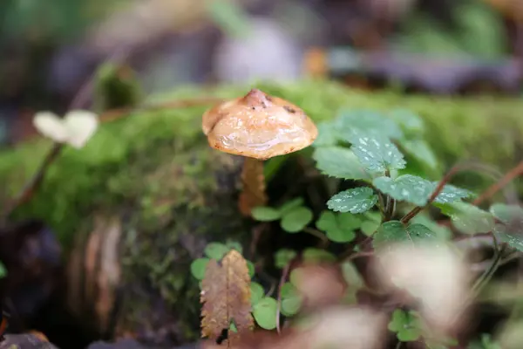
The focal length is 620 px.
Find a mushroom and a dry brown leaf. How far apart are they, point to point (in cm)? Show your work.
Mushroom: at (257, 137), depth ~ 22.5 cm
Dry brown leaf: at (226, 297), depth ~ 22.9 cm
Gap across the image ~ 6.0 cm
Depth gap = 22.9 - 22.5 = 0.4 cm
Total distance = sqrt(gap across the image**2 + depth gap**2) = sqrt(6.0**2 + 0.4**2) = 6.0 cm
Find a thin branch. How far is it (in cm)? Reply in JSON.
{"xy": [280, 294], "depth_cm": 23.5}
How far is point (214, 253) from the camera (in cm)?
24.6
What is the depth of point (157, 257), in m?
0.27
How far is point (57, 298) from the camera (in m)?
0.31
